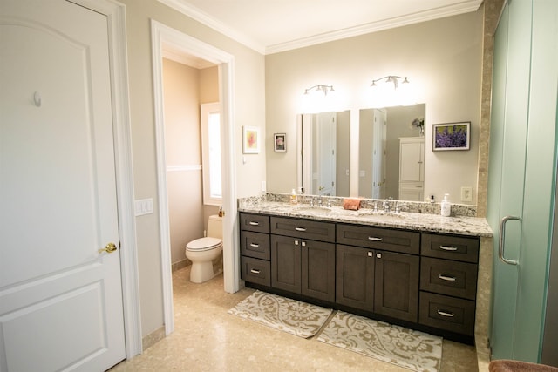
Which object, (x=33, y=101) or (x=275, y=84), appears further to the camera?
(x=275, y=84)

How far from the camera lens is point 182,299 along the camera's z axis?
310 centimetres

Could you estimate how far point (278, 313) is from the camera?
2.81 meters

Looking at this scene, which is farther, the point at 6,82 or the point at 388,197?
the point at 388,197

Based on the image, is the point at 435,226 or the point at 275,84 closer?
the point at 435,226

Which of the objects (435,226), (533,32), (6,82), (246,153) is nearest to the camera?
(533,32)

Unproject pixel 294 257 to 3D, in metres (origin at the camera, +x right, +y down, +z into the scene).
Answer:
(0.15, 0.69, 2.96)

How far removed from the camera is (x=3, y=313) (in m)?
1.56

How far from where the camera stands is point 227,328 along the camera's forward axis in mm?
2570

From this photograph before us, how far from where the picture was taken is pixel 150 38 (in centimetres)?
223

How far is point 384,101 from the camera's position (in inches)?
117

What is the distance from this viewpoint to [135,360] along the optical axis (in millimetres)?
2174

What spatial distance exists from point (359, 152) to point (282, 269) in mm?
1424

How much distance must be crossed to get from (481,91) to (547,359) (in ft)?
7.10

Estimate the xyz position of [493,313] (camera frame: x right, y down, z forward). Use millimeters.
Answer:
(1366, 809, 1939)

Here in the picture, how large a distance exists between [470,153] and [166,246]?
265 centimetres

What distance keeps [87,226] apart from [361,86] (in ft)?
8.72

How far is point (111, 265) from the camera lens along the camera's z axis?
6.76 ft

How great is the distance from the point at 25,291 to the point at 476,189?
10.7 feet

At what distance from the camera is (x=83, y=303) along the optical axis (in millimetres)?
1910

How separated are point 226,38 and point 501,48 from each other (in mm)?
2286

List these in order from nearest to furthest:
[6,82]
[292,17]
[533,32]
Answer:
[533,32]
[6,82]
[292,17]

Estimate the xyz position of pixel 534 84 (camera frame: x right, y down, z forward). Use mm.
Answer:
(1042, -417, 1246)
